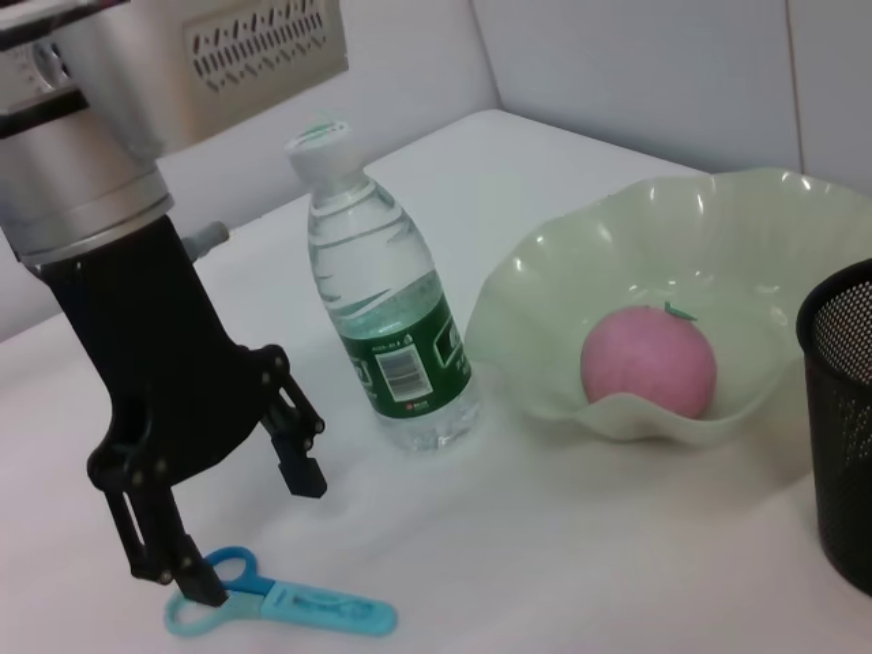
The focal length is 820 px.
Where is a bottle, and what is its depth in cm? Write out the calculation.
Pixel: (376, 279)
Edge pixels: (308, 130), (452, 440)
Apparent size = sqrt((452 - 308)^2 + (440 - 130)^2) = 342 px
Real size: about 17.9 cm
Depth = focal length * real size / apparent size = 820 * 17.9 / 342 = 42.9 cm
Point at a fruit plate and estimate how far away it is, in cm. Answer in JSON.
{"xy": [733, 245], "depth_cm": 48.0}
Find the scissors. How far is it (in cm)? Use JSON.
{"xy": [259, 598], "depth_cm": 39.1}
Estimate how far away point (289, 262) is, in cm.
71.7
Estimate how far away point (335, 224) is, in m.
0.387
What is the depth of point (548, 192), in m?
0.671
